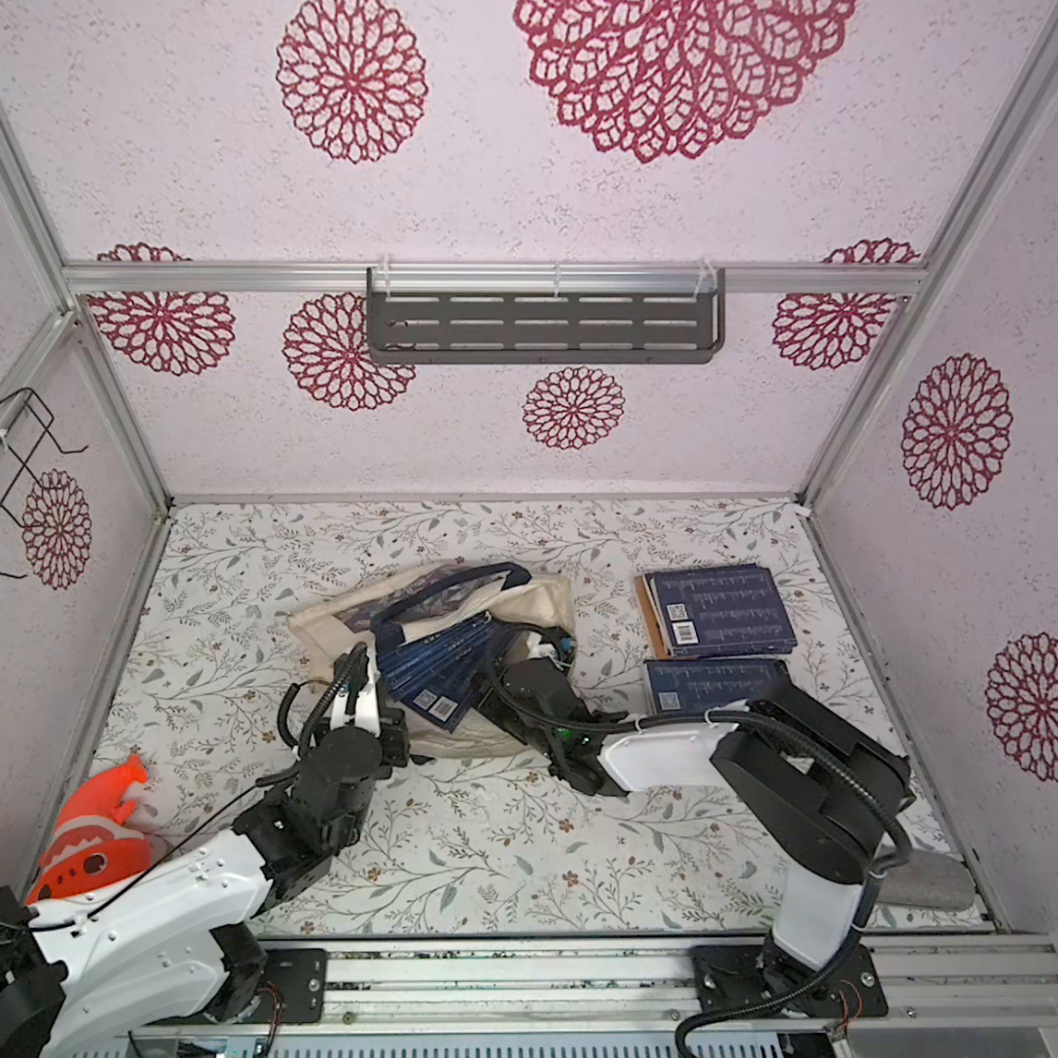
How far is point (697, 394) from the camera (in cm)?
112.8
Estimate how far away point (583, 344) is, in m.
0.96
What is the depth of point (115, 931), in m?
0.48
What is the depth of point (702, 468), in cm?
125.3
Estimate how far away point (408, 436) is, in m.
1.18
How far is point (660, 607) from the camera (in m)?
1.02
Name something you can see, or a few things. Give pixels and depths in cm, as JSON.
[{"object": "blue grid cover book", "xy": [738, 609], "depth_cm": 101.4}, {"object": "red plastic object", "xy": [93, 848], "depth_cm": 76.6}, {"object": "aluminium front rail", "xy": [515, 989], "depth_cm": 77.0}]
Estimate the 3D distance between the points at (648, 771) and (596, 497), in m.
0.69
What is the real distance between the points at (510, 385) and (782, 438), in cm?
48.9
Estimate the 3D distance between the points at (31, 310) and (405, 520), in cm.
61.6
